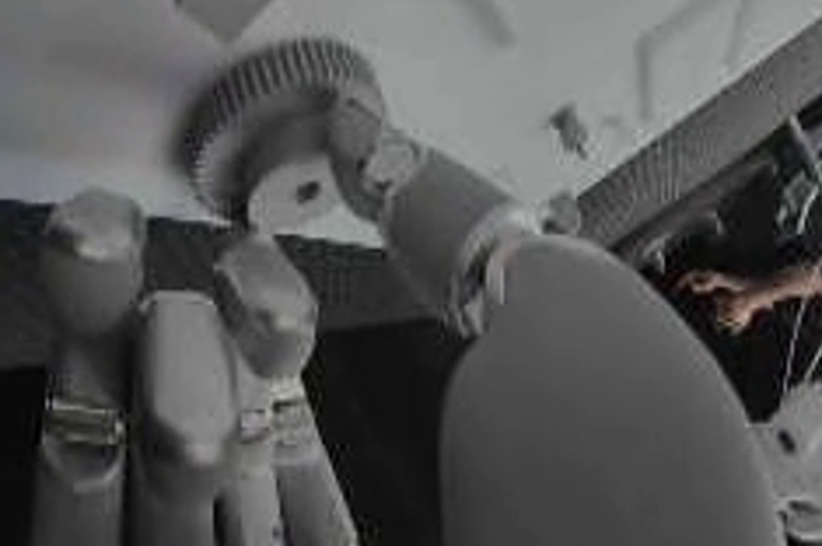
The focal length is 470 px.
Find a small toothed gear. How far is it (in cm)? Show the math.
Location: (274, 92)
Edge pixels: (189, 179), (355, 50)
Span in pixels = √((355 - 189)² + (179 - 50)²) = 210 px
Real span ≈ 5.4 cm
Depth = focal length × real span / span in pixels = 470 × 5.4 / 210 = 12.1 cm
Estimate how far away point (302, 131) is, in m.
0.120
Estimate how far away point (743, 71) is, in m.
0.269
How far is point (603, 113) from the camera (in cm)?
23.5
